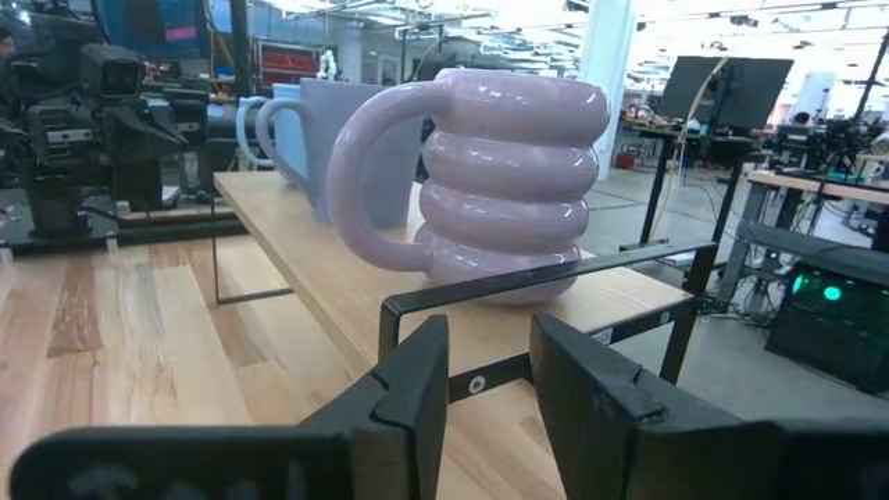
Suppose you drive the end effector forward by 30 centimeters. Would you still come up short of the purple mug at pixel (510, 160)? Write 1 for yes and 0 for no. 0
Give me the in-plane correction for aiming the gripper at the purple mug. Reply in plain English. About 1.7 centimeters to the right and 2.4 centimeters up.
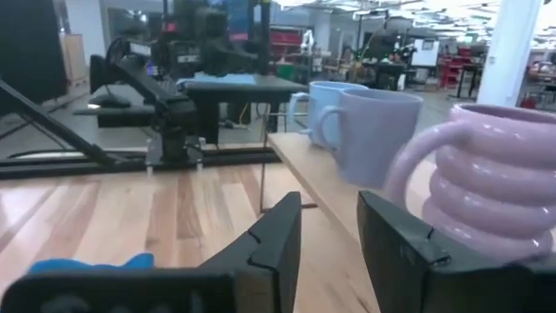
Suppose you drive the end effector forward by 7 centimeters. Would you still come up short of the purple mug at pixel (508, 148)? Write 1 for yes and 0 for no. 1
